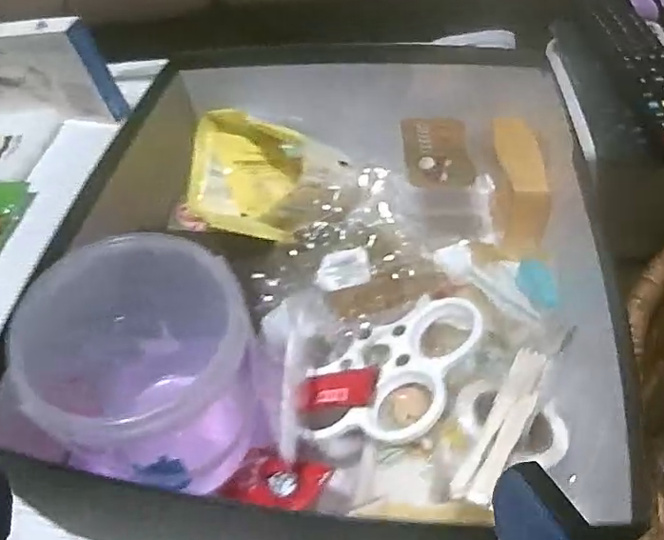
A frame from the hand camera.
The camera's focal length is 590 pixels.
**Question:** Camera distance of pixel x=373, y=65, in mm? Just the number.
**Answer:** 408

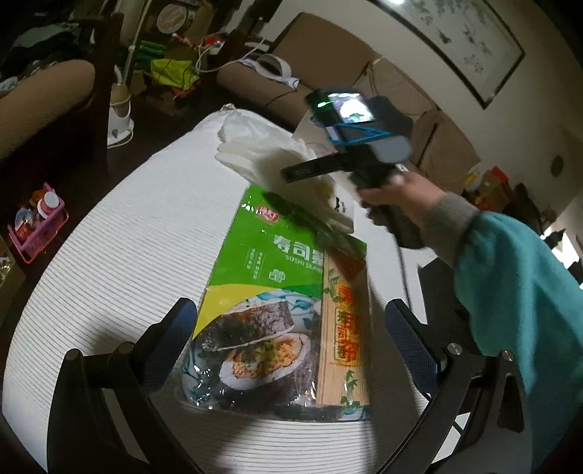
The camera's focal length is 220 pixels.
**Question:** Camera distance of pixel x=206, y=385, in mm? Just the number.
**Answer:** 145

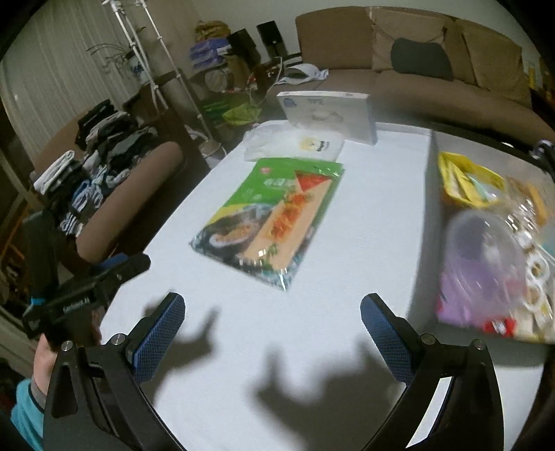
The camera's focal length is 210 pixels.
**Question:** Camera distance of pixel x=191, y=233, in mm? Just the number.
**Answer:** 433

